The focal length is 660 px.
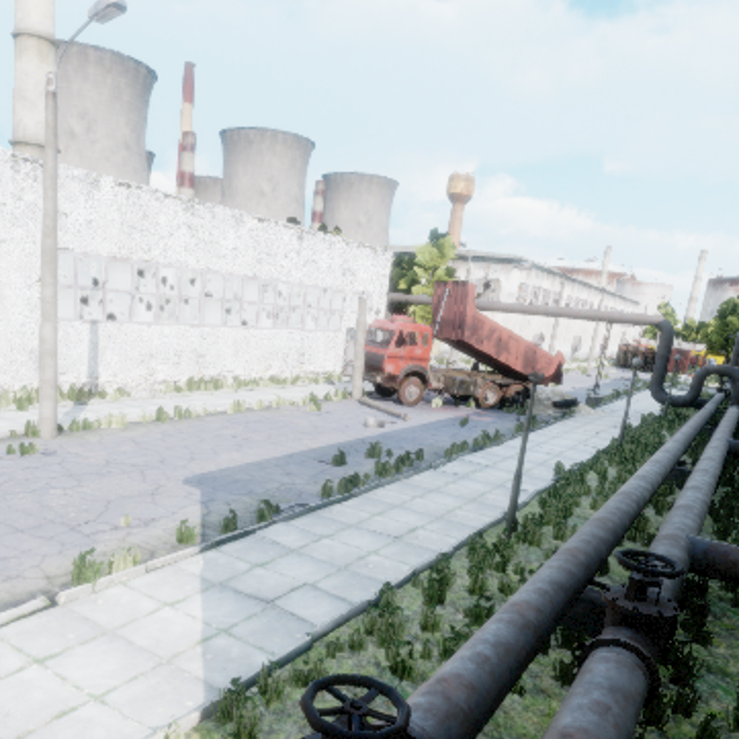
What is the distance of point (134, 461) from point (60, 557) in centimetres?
616

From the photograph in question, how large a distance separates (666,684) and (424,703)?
4888mm

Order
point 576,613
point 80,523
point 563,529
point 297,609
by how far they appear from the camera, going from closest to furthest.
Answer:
point 297,609
point 576,613
point 80,523
point 563,529

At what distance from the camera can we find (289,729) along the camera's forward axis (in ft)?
20.4

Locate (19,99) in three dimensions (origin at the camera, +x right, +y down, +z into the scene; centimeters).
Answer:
(-2184, -1651, 4101)

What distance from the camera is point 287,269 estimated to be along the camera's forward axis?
34.3 meters

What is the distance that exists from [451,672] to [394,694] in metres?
1.81

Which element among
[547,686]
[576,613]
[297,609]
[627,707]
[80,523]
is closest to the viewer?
[627,707]

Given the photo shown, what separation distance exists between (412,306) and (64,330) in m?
27.8

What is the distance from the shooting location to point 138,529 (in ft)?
36.5

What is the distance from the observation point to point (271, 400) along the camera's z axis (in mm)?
27788

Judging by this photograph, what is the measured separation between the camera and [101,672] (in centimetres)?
669

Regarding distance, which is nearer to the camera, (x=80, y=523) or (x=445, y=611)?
(x=445, y=611)

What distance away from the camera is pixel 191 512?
486 inches

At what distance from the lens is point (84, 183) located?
917 inches

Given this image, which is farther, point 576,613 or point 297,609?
point 576,613

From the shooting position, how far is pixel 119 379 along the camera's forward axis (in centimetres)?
2550

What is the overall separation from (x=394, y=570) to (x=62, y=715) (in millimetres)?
6002

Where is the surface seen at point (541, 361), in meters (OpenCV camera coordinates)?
(8.22, -0.18, 33.30)

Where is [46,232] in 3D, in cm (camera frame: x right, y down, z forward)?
(-816, -337, 1624)

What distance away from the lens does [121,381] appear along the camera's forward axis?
25.6 meters

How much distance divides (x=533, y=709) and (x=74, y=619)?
5.70 meters

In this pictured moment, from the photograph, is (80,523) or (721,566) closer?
(721,566)
